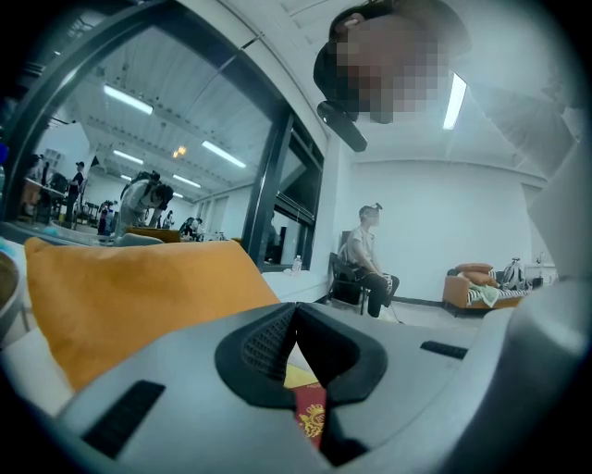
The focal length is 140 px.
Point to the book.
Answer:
(313, 419)

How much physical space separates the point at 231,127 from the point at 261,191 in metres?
2.50

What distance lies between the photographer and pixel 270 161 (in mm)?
1221

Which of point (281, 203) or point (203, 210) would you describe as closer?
point (281, 203)

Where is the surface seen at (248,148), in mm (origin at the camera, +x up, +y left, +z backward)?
(2180, 1105, -3132)

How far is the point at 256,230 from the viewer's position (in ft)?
3.68

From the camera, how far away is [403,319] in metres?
1.32

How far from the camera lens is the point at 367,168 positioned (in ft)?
8.74

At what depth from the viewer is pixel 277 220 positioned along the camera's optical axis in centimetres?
255.1

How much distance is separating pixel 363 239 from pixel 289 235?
3.468ft

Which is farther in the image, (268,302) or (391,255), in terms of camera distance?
(391,255)

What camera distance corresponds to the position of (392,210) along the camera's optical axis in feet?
7.55

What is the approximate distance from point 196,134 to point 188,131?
0.21m

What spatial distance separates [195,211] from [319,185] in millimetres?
5704

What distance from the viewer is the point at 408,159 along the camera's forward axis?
6.975 ft

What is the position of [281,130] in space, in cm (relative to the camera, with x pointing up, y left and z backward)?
(106.9, 10.8, -124.7)

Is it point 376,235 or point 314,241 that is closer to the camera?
point 314,241

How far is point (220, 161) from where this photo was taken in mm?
3738
